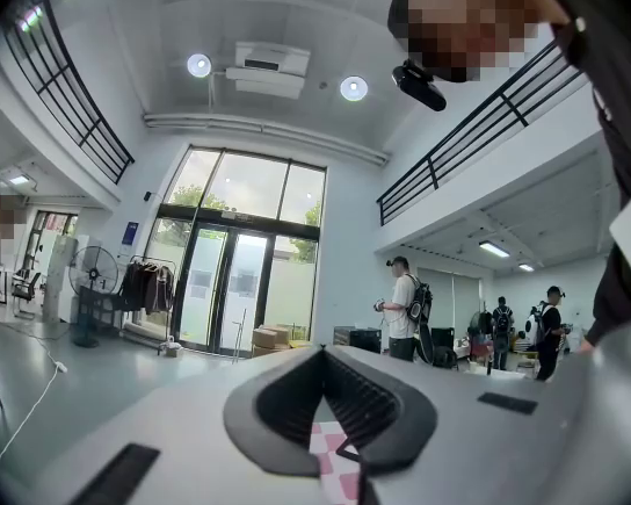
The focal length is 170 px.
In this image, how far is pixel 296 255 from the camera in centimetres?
348.8

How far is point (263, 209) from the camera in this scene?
3.576 meters

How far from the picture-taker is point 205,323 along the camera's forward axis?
110.61 inches

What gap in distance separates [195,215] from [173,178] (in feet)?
4.090

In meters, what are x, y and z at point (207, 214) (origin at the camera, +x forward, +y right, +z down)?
(3.222, -2.208, -0.789)

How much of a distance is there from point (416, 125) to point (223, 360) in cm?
583.5

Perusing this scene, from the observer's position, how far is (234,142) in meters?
3.558

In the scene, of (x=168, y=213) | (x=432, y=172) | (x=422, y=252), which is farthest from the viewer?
(x=422, y=252)

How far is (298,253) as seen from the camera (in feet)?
11.509

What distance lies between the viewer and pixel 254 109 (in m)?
3.640

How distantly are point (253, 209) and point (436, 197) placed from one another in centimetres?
333.2

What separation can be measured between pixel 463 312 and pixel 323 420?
515.7cm

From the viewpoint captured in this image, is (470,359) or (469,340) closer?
(470,359)

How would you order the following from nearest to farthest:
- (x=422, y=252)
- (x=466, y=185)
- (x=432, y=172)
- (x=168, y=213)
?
1. (x=466, y=185)
2. (x=432, y=172)
3. (x=168, y=213)
4. (x=422, y=252)

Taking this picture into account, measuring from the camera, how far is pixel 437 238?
3067mm

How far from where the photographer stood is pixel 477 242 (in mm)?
2853

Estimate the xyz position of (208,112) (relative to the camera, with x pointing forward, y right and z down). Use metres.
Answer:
(3.315, -2.693, -3.517)

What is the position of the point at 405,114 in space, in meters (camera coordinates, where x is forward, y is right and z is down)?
(2.883, 1.864, -2.941)

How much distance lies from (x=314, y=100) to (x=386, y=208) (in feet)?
10.356

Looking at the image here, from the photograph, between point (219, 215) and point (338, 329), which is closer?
point (338, 329)

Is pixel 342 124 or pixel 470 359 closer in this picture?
pixel 470 359

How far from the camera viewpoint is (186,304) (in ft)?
9.201

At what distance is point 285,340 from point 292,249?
5.718 ft
